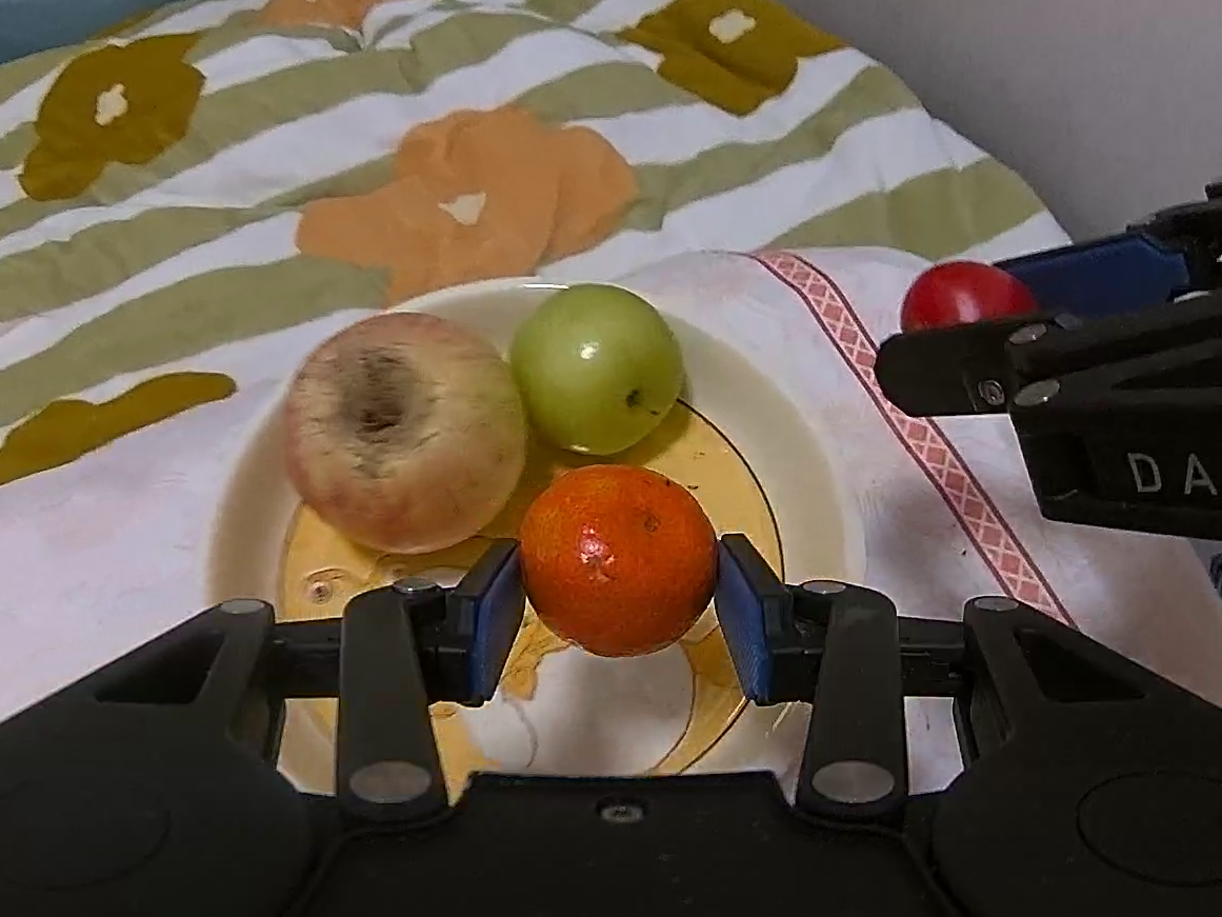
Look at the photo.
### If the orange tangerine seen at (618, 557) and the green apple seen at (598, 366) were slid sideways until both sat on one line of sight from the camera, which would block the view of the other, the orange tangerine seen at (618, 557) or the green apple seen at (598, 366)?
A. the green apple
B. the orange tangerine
B. the orange tangerine

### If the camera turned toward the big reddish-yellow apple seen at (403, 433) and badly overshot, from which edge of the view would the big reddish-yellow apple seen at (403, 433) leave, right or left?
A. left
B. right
B. right

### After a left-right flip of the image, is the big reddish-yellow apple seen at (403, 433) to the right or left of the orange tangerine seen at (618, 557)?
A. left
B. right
B. right

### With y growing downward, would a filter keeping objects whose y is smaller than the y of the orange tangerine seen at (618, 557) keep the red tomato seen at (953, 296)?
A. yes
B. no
A. yes

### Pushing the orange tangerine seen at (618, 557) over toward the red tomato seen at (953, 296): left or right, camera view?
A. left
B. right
B. right

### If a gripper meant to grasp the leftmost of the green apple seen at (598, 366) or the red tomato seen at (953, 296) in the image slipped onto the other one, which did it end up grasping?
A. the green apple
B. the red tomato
B. the red tomato

